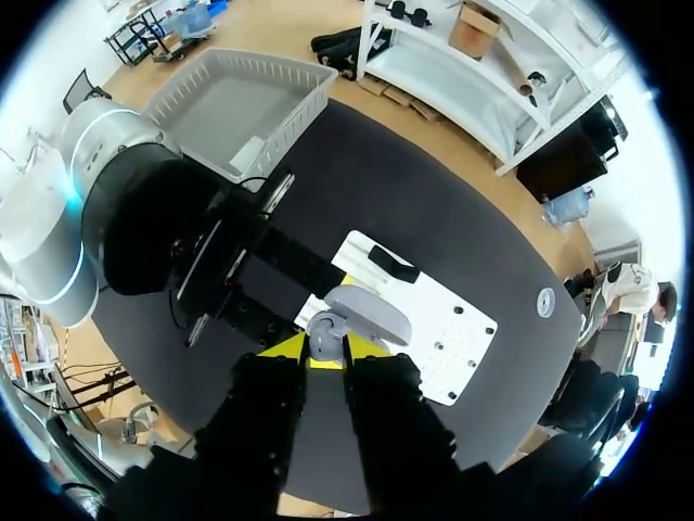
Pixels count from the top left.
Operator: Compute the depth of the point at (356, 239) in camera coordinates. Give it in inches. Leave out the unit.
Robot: 12.3
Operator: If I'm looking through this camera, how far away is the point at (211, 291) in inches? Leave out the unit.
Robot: 4.7
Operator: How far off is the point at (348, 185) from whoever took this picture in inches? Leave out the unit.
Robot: 13.1
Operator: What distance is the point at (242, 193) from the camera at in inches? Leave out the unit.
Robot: 12.7
